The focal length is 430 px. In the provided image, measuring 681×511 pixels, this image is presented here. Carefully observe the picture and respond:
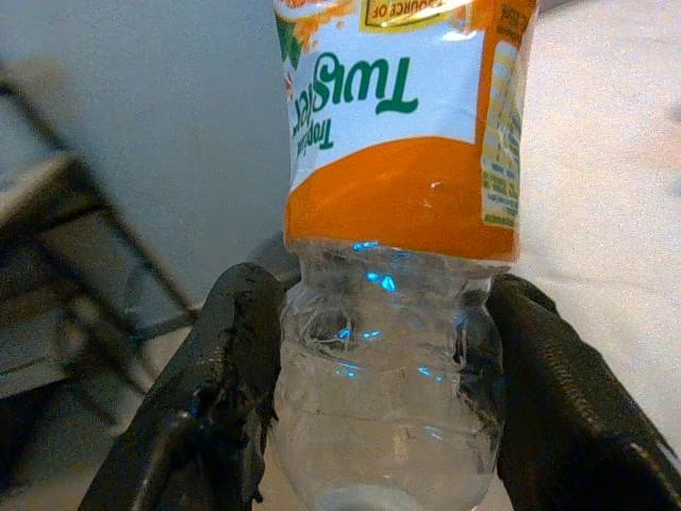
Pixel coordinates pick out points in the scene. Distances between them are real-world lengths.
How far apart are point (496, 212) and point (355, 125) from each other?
0.03m

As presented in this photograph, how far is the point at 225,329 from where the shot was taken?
0.237 feet

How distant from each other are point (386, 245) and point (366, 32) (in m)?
0.04

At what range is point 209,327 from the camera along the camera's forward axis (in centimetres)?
7.3

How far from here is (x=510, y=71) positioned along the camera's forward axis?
74 mm

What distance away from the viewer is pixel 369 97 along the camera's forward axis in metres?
0.07

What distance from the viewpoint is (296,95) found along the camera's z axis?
0.275 feet

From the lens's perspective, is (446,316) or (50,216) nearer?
(446,316)

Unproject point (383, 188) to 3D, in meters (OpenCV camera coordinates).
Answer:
(0.007, -0.010, 0.068)

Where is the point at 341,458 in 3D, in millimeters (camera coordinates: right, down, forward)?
(0, 39, 81)

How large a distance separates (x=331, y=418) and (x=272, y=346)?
17mm

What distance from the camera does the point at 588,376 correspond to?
6.3cm

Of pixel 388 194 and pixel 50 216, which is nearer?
pixel 388 194

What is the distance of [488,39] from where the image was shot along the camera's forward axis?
7.0 centimetres

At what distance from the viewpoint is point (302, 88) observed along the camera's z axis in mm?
81

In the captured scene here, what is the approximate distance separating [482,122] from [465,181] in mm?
10

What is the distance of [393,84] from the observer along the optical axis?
0.07 m

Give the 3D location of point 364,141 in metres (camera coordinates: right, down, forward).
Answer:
(0.004, -0.018, 0.070)
